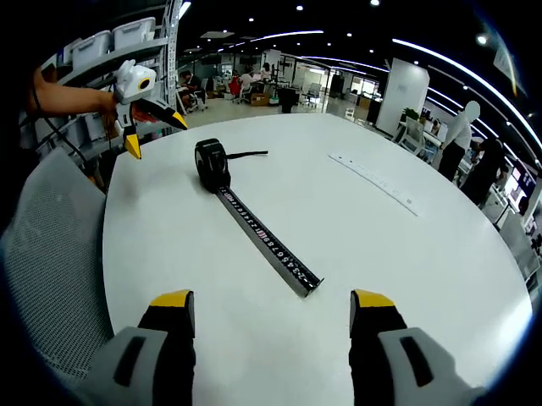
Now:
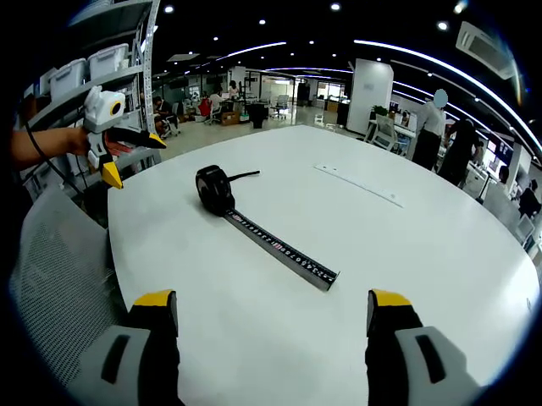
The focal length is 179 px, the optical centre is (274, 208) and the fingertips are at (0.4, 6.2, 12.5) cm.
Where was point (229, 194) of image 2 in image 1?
[224, 170]
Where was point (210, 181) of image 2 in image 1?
[205, 154]
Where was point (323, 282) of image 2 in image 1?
[302, 286]
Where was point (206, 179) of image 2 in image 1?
[202, 152]
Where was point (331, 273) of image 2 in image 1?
[313, 278]
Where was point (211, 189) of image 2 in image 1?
[206, 162]
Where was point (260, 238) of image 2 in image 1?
[246, 222]
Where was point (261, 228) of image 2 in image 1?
[249, 212]
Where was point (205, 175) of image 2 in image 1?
[202, 148]
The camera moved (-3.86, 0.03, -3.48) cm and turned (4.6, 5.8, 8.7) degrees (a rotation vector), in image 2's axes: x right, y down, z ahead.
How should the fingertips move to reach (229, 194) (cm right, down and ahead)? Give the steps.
Same point in image 1: (224, 170)
Lens distortion: small
Corrected for the turn = (224, 170) rotated by (-4.6, -5.8, -8.7) degrees = (200, 193)
Shift in x = 200 − 229 = -29 px
Pixels from centre = 200 − 274 = -74 px
Depth = (focal length × move right − pixels from centre × move ahead) ÷ shift = (179 × (-3.86) − (-74) × (-3.48)) ÷ (-29) = (-690.94 − 257.52) ÷ (-29) = -948.46 ÷ (-29) = 32.7 cm
Right of the camera ≈ -8.5 cm
Down from the camera ≈ -2.7 cm
From the fingertips = (right, down, depth) − fingertips = (-8.5, -2.7, 32.7) − (0.4, 6.2, 12.5) = (-8.9, -8.9, 20.2) cm
Between the fingers? no
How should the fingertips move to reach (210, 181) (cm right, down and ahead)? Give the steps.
Same point in image 1: (205, 154)
Lens distortion: too large to triangulate
Estimated depth ≈ 30.2 cm
Right of the camera ≈ -11.4 cm
Down from the camera ≈ -4.8 cm
From the fingertips = (right, down, depth) − fingertips = (-11.4, -4.8, 30.2) − (0.4, 6.2, 12.5) = (-11.8, -11.0, 17.7) cm
Between the fingers? no
